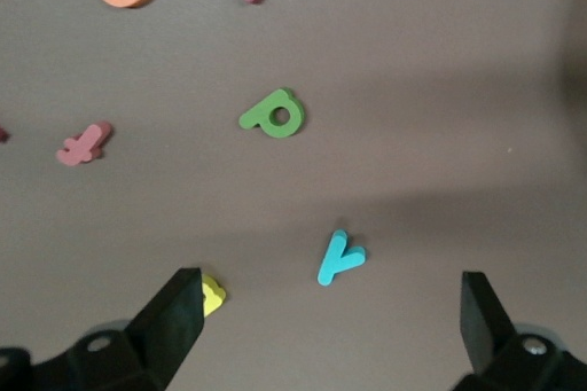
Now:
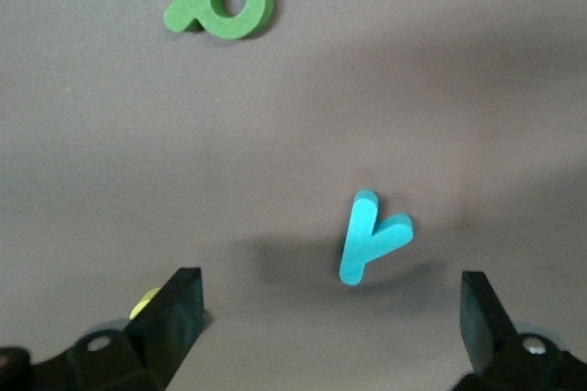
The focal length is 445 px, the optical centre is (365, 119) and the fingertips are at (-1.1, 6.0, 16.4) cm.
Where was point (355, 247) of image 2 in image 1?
[329, 263]
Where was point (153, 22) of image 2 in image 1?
[229, 118]
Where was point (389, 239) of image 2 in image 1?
[351, 260]
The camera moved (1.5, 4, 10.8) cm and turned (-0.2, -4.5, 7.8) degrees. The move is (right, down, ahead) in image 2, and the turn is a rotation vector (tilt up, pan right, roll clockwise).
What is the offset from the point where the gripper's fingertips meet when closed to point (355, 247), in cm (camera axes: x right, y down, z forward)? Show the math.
Same point in image 1: (329, 263)
Lens distortion: small
Corrected for the turn = (329, 263) rotated by (0.2, 4.5, -7.8) degrees = (384, 262)
Parallax in x = 384 − 355 = 29 px
Pixels from centre = 384 − 365 = 19 px
Depth = (focal length × move right − pixels from centre × move ahead) / parallax = (445 × 1.5 − 19 × 10.8) / 29 = (667.5 − 205.2) / 29 = 462.3 / 29 = 15.9 cm
Right of the camera = (x − centre x) × depth / focal length = (355 − 365) × 15.9 / 445 = -0.4 cm
Down from the camera = (y − centre y) × depth / focal length = (247 − 119) × 15.9 / 445 = 4.6 cm
Offset = (right, down, depth) − fingertips = (-0.4, 4.6, 15.9) − (-1.1, 6.0, 16.4) = (0.7, -1.4, -0.5) cm
Between the fingers? maybe
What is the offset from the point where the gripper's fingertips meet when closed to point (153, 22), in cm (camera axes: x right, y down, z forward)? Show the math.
Same point in image 1: (229, 118)
Lens distortion: small
Corrected for the turn = (229, 118) rotated by (0.2, 4.5, -7.8) degrees = (267, 132)
Parallax in x = 267 − 153 = 114 px
Pixels from centre = 267 − 365 = -98 px
Depth = (focal length × move right − pixels from centre × move ahead) / parallax = (445 × 1.5 − (-98) × 10.8) / 114 = (667.5 − (-1058.4)) / 114 = 1725.9 / 114 = 15.1 cm
Right of the camera = (x − centre x) × depth / focal length = (153 − 365) × 15.1 / 445 = -7.2 cm
Down from the camera = (y − centre y) × depth / focal length = (22 − 119) × 15.1 / 445 = -3.3 cm
Offset = (right, down, depth) − fingertips = (-7.2, -3.3, 15.1) − (-1.1, 6.0, 16.4) = (-6.1, -9.3, -1.3) cm
Between the fingers? no
